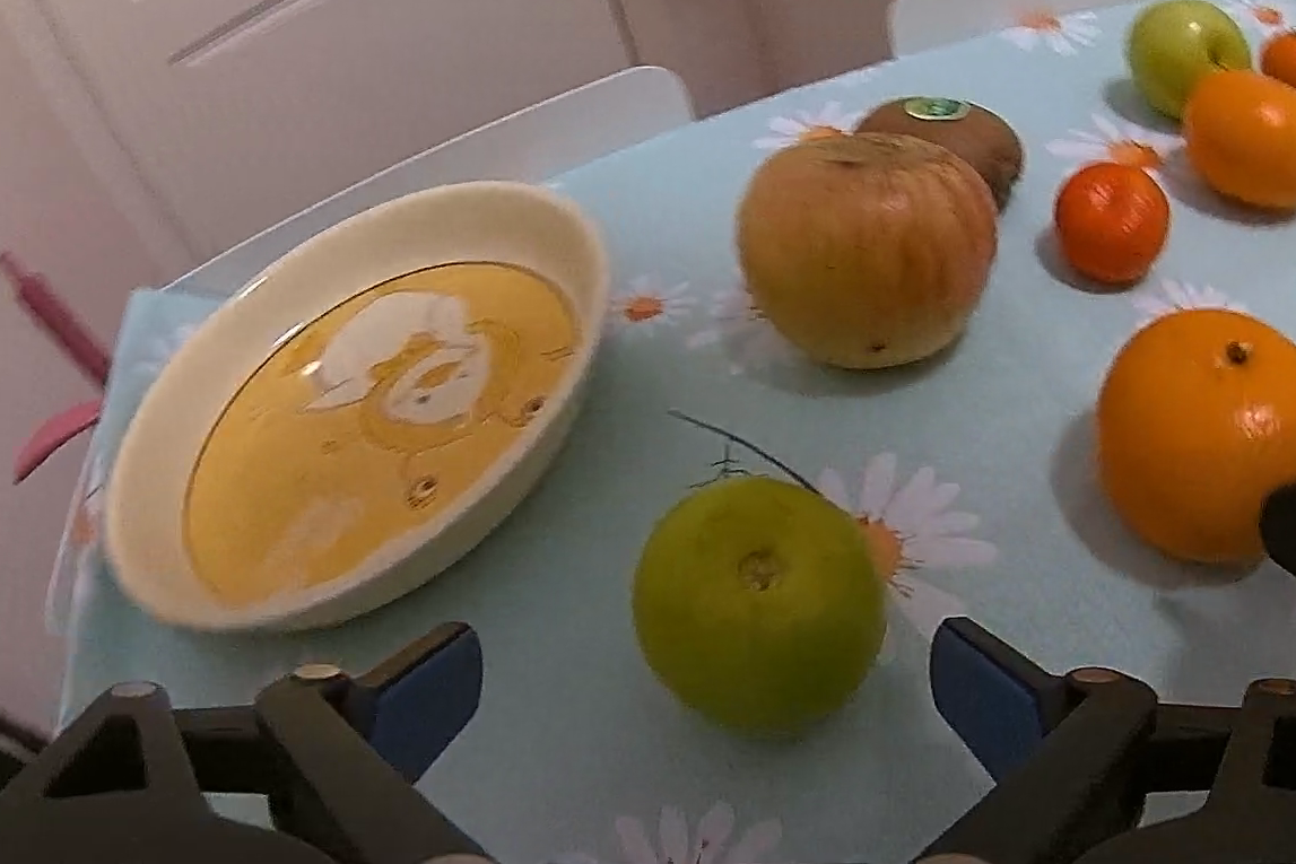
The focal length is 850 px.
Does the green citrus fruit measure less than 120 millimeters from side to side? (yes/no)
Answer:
Yes.
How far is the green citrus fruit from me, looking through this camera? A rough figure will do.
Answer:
154 millimeters.
